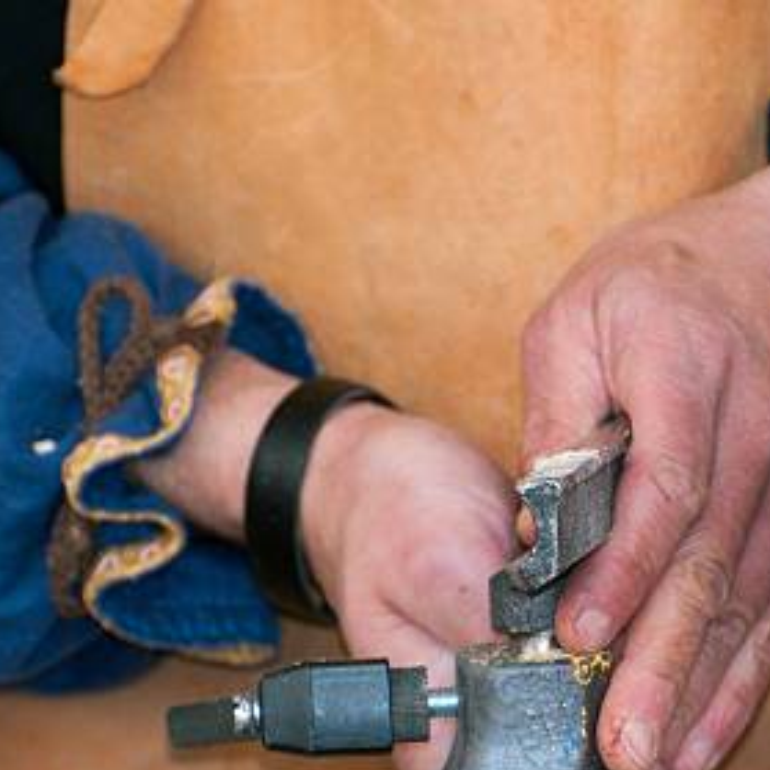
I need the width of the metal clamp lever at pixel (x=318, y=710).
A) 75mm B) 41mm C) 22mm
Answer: C) 22mm
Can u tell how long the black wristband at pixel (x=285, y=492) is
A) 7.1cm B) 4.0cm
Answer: A) 7.1cm
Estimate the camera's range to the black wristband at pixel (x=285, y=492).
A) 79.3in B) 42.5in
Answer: B) 42.5in
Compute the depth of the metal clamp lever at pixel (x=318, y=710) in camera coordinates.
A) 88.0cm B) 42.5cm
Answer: A) 88.0cm
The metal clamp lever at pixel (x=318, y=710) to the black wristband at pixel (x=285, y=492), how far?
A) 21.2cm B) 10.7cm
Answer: A) 21.2cm
